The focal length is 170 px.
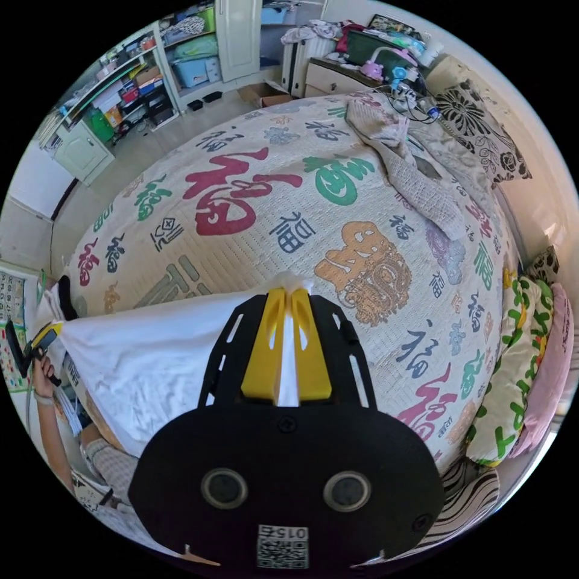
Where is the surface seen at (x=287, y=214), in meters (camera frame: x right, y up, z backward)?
(-0.002, 0.122, -0.251)

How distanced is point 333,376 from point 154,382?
0.285 meters

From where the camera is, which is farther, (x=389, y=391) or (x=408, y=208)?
(x=408, y=208)

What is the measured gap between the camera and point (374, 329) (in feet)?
0.791

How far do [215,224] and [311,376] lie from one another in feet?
0.853

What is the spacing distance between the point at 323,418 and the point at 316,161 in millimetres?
368

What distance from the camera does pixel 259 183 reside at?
0.254 meters

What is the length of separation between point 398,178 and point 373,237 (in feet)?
0.528

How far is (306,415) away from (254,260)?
8.63 inches

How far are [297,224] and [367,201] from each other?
0.150m

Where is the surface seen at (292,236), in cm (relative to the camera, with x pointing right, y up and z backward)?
(0.5, 8.5, -24.9)

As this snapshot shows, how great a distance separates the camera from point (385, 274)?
10.06 inches

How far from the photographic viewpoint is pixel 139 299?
0.219m

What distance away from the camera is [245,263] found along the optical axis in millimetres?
239

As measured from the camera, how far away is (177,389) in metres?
0.198

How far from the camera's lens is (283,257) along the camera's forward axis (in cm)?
24.5

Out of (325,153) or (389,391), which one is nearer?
(389,391)

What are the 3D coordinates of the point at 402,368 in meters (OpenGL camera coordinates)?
(0.197, -0.131, -0.238)

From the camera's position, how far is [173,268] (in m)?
0.229

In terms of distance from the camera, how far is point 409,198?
267 millimetres
